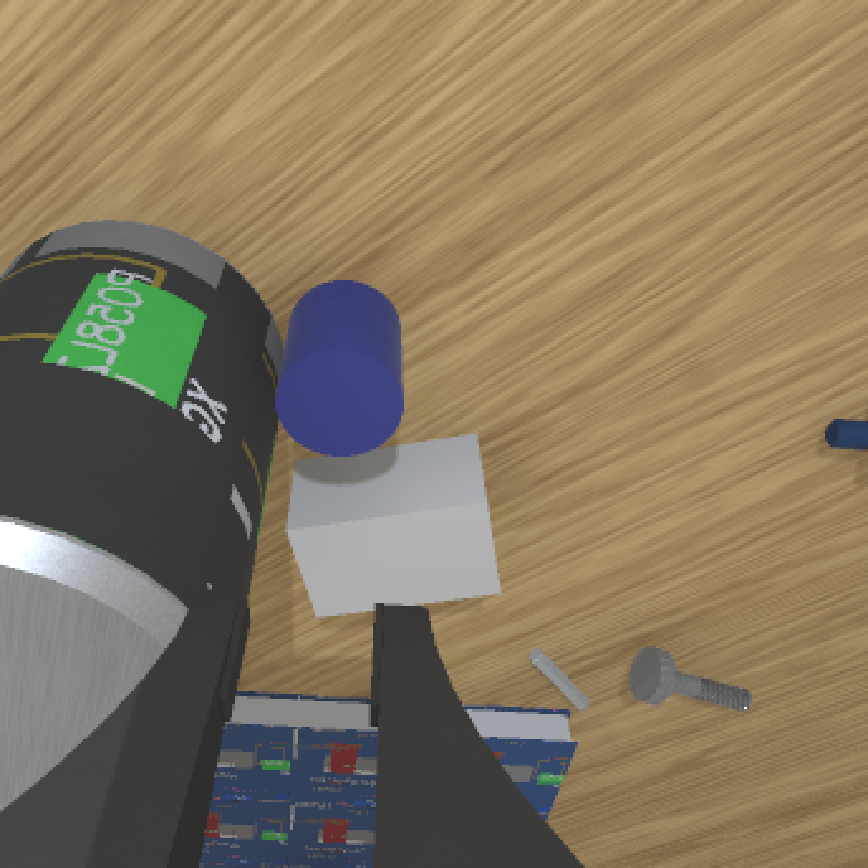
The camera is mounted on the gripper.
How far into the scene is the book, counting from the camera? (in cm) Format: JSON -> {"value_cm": 33.5}
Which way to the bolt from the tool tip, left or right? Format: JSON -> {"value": "right"}
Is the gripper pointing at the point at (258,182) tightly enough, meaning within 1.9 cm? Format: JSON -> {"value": false}
